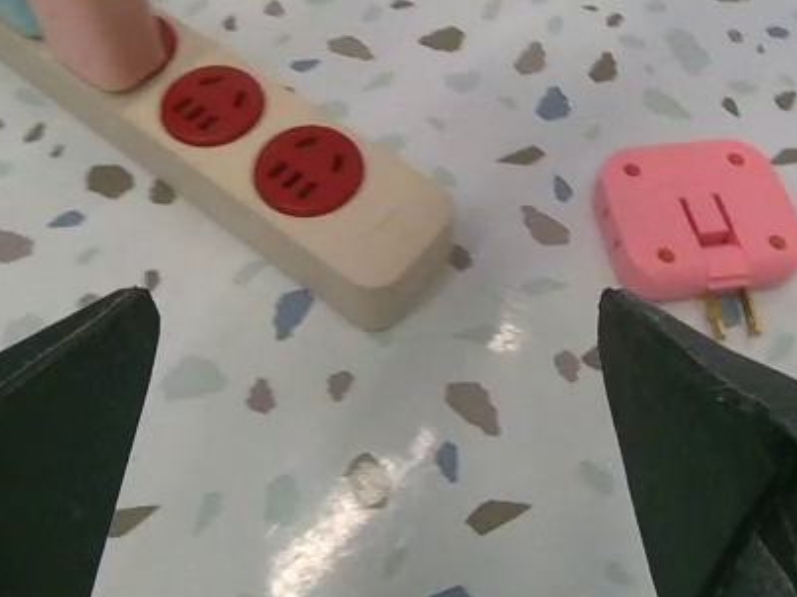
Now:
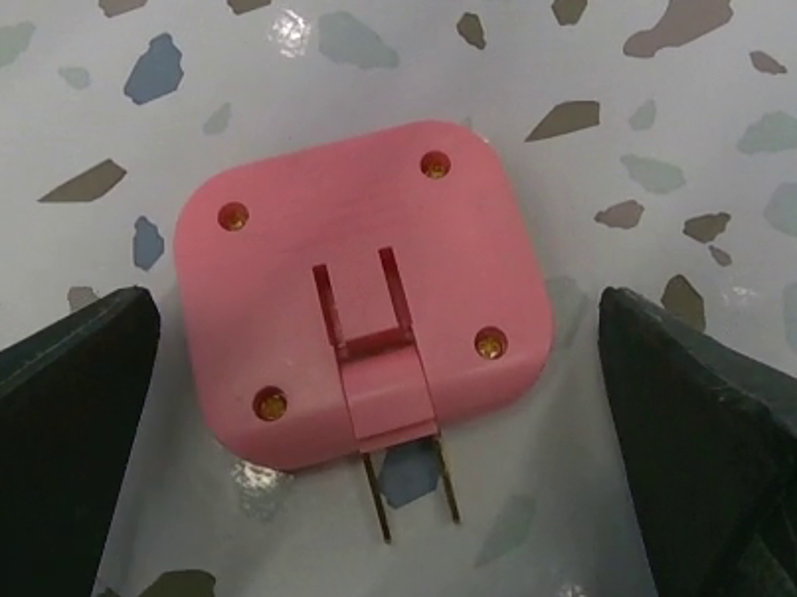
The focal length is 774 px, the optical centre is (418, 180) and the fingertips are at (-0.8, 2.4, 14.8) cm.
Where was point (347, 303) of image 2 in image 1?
[699, 216]
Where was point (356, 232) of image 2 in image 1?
[699, 184]
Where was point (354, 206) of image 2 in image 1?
[696, 173]
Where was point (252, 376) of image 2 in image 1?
[655, 242]
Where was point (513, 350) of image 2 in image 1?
[789, 247]
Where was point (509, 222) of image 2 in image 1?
[779, 189]
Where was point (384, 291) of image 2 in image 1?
[717, 212]
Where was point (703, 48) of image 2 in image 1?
out of view
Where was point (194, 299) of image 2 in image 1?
[617, 206]
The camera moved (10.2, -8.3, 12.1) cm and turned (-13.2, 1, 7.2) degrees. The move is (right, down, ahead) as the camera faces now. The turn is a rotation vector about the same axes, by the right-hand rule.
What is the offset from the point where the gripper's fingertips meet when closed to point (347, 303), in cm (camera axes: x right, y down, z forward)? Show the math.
In image 1: (699, 216)
Lens distortion: small
Corrected for the turn = (699, 216) rotated by (13.2, -1, -7.2) degrees = (681, 1)
Disparity in x = 681 - 347 = 334 px
Pixels from centre = 681 - 418 = 263 px
Depth = (focal length * move right - pixels from centre * move ahead) / disparity = (774 * 10.2 - 263 * 12.1) / 334 = (7894.8 - 3182.3) / 334 = 4712.5 / 334 = 14.1 cm
Right of the camera = (x - centre x) * depth / focal length = (347 - 418) * 14.1 / 774 = -1.3 cm
Down from the camera = (y - centre y) * depth / focal length = (303 - 180) * 14.1 / 774 = 2.2 cm
From the fingertips = (right, down, depth) - fingertips = (-1.3, 2.2, 14.1) - (-0.8, 2.4, 14.8) = (-0.5, -0.2, -0.7) cm
Between the fingers? yes
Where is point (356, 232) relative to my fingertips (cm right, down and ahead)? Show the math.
In image 1: (699, 184)
Lens distortion: small
Corrected for the turn = (699, 184) rotated by (13.2, -1, -7.2) degrees = (679, -32)
Disparity in x = 679 - 356 = 323 px
Pixels from centre = 679 - 418 = 261 px
Depth = (focal length * move right - pixels from centre * move ahead) / disparity = (774 * 10.2 - 261 * 12.1) / 323 = (7894.8 - 3158.1) / 323 = 4736.7 / 323 = 14.7 cm
Right of the camera = (x - centre x) * depth / focal length = (356 - 418) * 14.7 / 774 = -1.2 cm
Down from the camera = (y - centre y) * depth / focal length = (232 - 180) * 14.7 / 774 = 1.0 cm
From the fingertips = (right, down, depth) - fingertips = (-1.2, 1.0, 14.7) - (-0.8, 2.4, 14.8) = (-0.4, -1.4, -0.1) cm
Between the fingers? maybe
